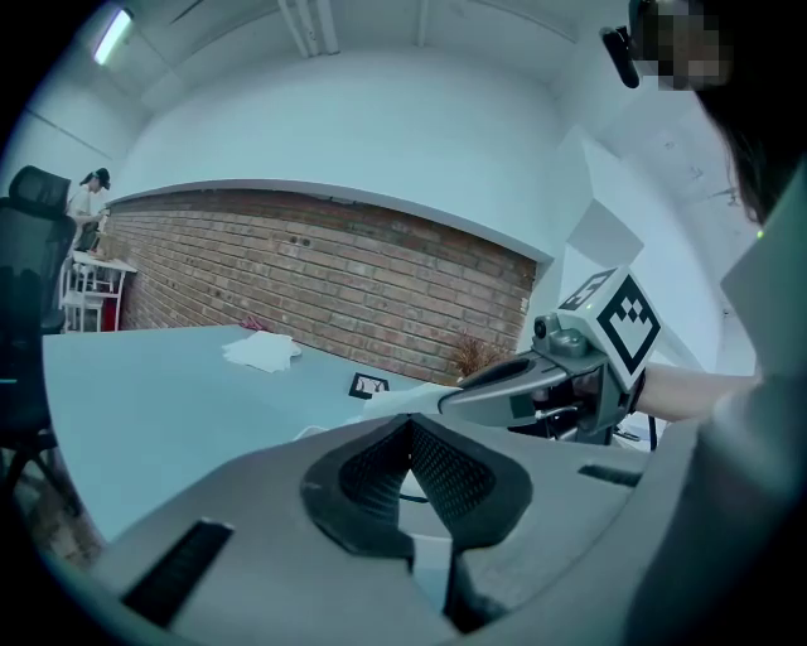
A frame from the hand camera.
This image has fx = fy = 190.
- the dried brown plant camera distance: 631 millimeters
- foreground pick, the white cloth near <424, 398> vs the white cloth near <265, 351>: the white cloth near <424, 398>
